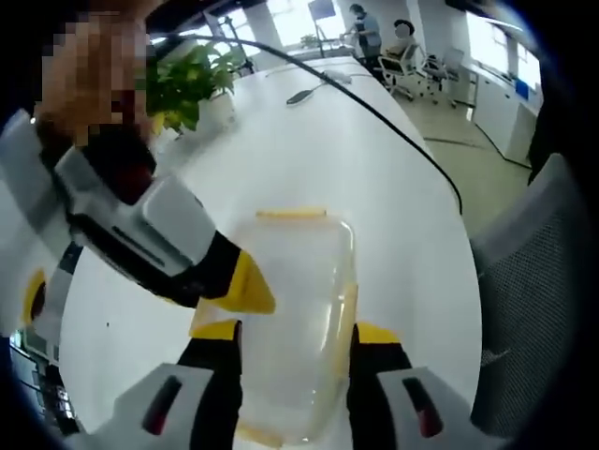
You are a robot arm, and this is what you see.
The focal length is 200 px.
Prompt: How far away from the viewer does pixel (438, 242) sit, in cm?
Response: 18.9 centimeters

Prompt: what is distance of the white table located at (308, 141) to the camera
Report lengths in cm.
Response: 35.8 centimeters

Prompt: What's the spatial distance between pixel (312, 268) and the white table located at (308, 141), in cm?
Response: 26.1 centimeters

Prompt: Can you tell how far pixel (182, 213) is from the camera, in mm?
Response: 58 millimeters

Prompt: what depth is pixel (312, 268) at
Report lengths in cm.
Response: 21.3 centimeters

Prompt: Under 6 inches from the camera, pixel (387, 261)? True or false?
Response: false

